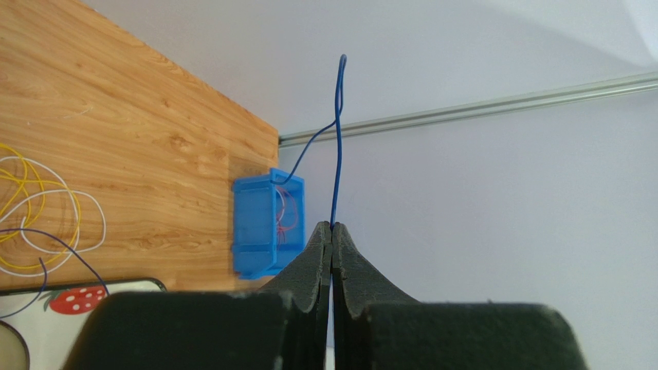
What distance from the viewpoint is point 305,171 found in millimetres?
1007

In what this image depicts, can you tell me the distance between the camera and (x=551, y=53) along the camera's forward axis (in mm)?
638

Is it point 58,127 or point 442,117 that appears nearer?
point 58,127

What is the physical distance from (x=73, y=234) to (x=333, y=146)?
67.3 cm

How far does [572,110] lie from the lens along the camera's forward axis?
770mm

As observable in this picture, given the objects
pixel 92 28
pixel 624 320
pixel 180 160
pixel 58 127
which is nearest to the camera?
pixel 58 127

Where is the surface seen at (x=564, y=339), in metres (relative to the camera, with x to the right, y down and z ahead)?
(0.021, 0.014, 0.030)

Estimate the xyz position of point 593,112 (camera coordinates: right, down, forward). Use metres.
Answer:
(0.595, -0.174, 0.754)

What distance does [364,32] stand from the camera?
1.858 ft

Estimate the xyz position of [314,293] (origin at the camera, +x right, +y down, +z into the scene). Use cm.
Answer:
(-0.4, 2.3, 7.4)

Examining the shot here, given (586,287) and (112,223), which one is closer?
(112,223)

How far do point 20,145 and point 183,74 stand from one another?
12.51 inches

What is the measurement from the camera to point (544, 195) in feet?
2.50

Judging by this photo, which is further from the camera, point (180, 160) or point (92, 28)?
point (180, 160)

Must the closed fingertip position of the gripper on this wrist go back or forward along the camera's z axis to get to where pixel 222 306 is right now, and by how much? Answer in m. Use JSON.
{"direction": "back", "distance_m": 0.117}

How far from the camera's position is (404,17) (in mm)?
532

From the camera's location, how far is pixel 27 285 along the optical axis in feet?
1.28

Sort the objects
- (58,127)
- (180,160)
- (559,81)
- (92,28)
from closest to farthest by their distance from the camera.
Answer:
(58,127) → (92,28) → (180,160) → (559,81)

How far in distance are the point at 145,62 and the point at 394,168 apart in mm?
617

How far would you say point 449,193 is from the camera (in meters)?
0.84

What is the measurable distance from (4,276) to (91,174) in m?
0.16

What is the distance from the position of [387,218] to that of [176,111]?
1.835 ft

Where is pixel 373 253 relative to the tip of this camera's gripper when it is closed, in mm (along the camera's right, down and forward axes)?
(107, 153, 736)

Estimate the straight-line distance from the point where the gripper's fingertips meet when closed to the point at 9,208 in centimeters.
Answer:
44.0

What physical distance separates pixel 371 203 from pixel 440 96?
32.3 cm

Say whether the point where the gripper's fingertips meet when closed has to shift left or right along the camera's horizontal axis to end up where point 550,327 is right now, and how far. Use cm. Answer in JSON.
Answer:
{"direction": "right", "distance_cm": 2.1}

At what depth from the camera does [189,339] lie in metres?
0.03
